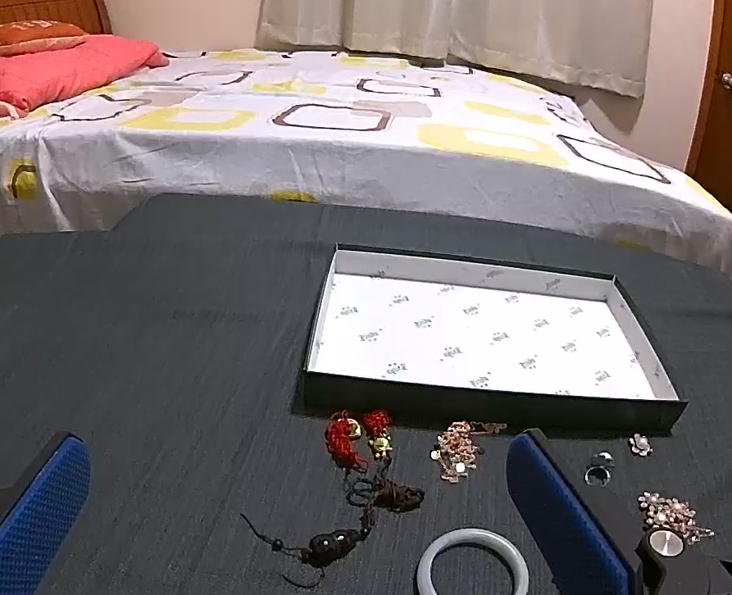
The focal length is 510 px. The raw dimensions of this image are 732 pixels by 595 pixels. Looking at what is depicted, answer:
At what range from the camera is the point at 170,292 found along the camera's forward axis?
1.615 feet

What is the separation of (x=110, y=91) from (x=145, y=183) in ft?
2.063

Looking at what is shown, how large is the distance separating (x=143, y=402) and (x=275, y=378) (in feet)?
0.357

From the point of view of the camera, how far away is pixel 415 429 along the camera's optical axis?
1.219 feet

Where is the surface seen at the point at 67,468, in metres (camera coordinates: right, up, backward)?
(-0.064, -0.038, -0.092)

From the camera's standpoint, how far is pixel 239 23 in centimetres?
195.5

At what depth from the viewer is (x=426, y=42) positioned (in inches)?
73.08

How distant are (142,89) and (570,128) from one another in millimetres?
1118

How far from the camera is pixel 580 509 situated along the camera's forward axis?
84 mm

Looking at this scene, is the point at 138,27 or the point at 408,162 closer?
the point at 408,162

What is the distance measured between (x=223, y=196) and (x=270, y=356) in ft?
1.421

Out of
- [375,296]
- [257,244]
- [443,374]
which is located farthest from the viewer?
[257,244]

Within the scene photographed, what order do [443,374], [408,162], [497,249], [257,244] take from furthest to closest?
[408,162] > [497,249] > [257,244] > [443,374]

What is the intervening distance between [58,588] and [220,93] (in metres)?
1.159

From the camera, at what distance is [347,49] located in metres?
1.954

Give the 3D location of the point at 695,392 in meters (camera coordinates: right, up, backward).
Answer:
(0.338, -0.094, -0.427)

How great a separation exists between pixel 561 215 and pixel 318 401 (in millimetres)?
567

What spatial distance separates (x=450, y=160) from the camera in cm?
76.3

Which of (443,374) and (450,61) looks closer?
(443,374)

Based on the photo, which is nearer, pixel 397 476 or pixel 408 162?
pixel 397 476

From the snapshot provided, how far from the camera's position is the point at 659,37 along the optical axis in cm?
177.3

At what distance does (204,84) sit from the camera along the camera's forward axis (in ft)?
4.082

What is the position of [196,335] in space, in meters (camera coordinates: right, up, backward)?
(-0.153, -0.035, -0.439)
